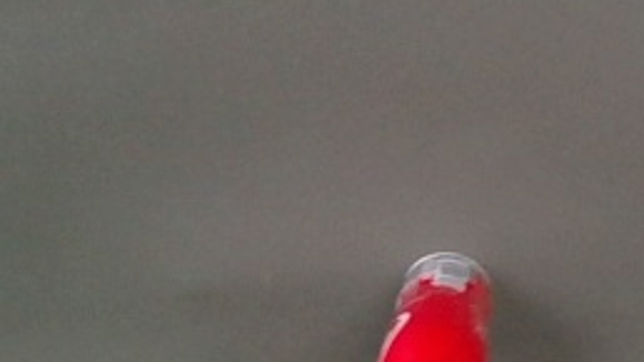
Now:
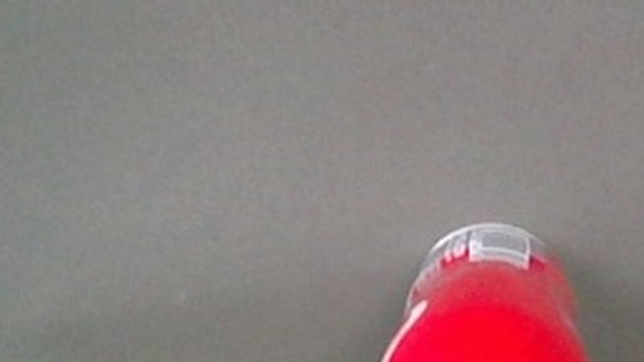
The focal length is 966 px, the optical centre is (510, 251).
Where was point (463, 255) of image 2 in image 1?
[430, 279]
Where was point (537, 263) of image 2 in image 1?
[471, 285]
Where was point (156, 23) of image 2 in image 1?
[260, 124]
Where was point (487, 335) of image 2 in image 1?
[435, 340]
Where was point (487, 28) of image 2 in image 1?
[453, 141]
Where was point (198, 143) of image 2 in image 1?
[280, 192]
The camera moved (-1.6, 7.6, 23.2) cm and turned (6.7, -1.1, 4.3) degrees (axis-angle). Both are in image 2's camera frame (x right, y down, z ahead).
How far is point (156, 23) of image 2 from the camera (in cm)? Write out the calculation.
Same point in image 1: (260, 124)
Lens distortion: small
Without the rotation = (260, 124) rotated by (-6.7, 1.1, -4.3) degrees = (277, 256)
Disparity in y = 256 − 23 = 233 px
Pixels from centre = 256 − 251 = 5 px
Depth = (focal length × move down − pixels from centre × move ahead) / disparity = (966 × 7.6 − 5 × 23.2) / 233 = (7341.6 − 116) / 233 = 7225.6 / 233 = 31.0 cm
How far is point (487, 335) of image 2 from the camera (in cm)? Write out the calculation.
Same point in image 1: (435, 340)
Lens distortion: small
Without the rotation = (435, 340) rotated by (-6.7, 1.1, -4.3) degrees = (464, 460)
Disparity in y = 460 − 335 = 125 px
Pixels from centre = 460 − 251 = 209 px
Depth = (focal length × move down − pixels from centre × move ahead) / disparity = (966 × 7.6 − 209 × 23.2) / 125 = (7341.6 − 4848.8) / 125 = 2492.8 / 125 = 19.9 cm
